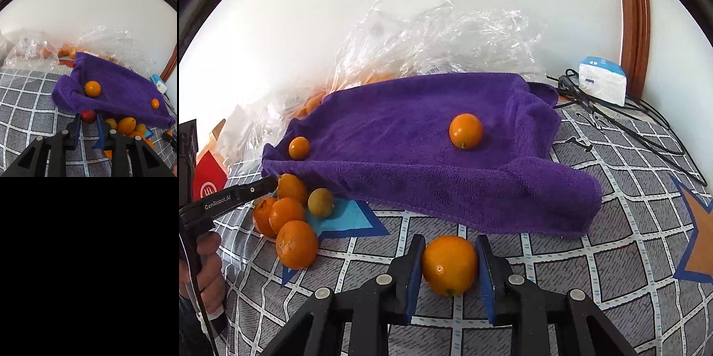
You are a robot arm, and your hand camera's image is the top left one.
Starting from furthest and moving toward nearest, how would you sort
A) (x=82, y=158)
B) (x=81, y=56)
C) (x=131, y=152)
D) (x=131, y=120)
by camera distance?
(x=81, y=56)
(x=131, y=120)
(x=82, y=158)
(x=131, y=152)

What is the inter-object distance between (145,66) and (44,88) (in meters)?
0.465

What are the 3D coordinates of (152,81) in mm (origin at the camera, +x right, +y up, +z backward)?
(443, 58, -461)

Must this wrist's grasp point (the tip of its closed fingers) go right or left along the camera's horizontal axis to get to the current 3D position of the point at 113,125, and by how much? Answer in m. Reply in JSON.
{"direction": "right", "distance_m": 0.041}

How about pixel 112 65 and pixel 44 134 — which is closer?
pixel 44 134

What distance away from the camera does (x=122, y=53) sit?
0.349 metres

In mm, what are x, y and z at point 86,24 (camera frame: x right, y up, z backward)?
(-10, 292, -298)

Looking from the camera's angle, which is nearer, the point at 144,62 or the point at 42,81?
the point at 42,81

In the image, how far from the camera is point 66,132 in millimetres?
72

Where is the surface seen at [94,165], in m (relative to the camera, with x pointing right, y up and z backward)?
(0.009, -0.108, -0.081)

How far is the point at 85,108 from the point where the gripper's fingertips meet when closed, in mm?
13

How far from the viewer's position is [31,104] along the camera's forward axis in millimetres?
124

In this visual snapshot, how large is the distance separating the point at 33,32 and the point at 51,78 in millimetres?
208

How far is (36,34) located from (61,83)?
235 mm

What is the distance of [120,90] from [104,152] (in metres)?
0.172

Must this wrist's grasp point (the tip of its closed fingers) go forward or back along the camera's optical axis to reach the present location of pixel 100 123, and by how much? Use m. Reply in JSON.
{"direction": "back", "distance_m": 0.037}

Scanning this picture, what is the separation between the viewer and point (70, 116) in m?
0.133

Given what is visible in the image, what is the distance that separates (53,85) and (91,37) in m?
0.263

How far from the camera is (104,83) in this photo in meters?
0.227

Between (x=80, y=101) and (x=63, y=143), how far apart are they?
7.1 centimetres

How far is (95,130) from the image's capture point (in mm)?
126

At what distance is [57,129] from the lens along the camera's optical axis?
106 millimetres

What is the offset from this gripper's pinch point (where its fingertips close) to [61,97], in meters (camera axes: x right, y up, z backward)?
(-0.044, 0.030, -0.003)

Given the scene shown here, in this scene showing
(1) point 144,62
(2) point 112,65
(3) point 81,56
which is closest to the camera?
(3) point 81,56

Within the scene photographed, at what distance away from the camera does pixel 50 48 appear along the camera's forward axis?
0.193 meters

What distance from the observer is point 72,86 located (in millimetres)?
127

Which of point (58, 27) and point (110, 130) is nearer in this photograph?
point (110, 130)
